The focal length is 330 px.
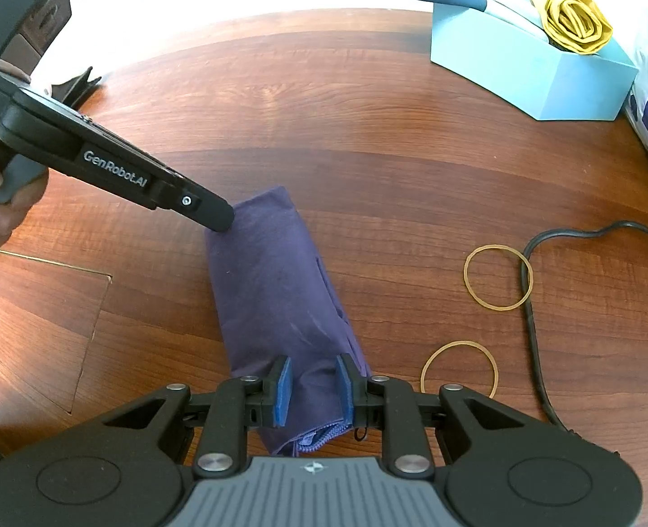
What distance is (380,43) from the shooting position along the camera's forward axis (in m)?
0.33

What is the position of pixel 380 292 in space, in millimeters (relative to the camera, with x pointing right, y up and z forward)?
(33, -17, 192)

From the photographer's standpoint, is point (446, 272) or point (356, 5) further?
point (356, 5)

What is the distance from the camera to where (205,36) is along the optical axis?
41.6 cm

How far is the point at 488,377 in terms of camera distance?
0.16 metres

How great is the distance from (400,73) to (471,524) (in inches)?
13.65

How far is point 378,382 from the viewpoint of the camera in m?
0.10

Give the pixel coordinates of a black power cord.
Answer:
(530, 318)

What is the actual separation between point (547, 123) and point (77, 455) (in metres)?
0.37

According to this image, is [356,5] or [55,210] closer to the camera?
[55,210]

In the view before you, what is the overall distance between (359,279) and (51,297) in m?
0.27

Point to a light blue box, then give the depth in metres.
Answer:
(527, 71), 0.222 metres

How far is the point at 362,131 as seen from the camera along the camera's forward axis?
25.4 centimetres

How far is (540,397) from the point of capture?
0.15 metres

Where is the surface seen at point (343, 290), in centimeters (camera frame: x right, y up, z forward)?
(1.2, -1.6, 19.6)

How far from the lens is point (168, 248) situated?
22.5cm

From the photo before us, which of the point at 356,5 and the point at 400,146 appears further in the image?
the point at 356,5

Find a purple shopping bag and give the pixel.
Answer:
[275,292]

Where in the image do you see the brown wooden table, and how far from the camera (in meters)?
(369, 116), 0.262 meters

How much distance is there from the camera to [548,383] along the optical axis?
0.15 meters

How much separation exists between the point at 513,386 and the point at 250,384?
5.78 inches
